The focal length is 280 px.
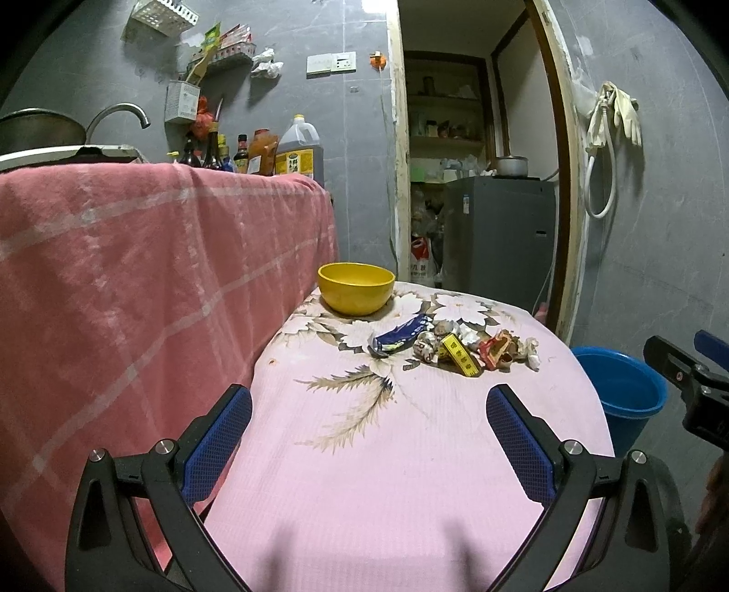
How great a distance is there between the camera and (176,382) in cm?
18.7

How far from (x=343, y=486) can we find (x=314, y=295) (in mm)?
396

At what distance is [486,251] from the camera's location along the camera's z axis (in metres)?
1.21

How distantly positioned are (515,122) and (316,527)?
7.041ft

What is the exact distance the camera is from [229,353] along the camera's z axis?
270 mm

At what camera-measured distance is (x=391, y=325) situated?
0.45 m

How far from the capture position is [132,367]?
135 mm

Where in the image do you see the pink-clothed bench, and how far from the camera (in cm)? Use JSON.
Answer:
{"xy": [388, 478], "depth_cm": 18.8}

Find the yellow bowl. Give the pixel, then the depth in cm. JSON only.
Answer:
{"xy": [356, 288], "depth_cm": 43.5}

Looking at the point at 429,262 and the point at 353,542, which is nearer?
the point at 353,542

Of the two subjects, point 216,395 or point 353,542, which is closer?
point 353,542

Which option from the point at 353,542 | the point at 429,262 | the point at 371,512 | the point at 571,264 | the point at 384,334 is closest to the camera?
the point at 353,542

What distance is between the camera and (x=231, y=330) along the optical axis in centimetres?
28.7

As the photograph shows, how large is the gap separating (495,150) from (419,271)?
3.768 feet

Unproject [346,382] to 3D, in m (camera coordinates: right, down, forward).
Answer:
(-0.022, 0.082, 0.296)

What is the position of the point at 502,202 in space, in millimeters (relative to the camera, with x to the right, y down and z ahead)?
(637, -489, 1132)

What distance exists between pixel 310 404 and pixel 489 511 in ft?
0.63

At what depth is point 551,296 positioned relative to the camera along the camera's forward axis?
3.376 feet

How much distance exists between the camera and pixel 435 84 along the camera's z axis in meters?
1.63
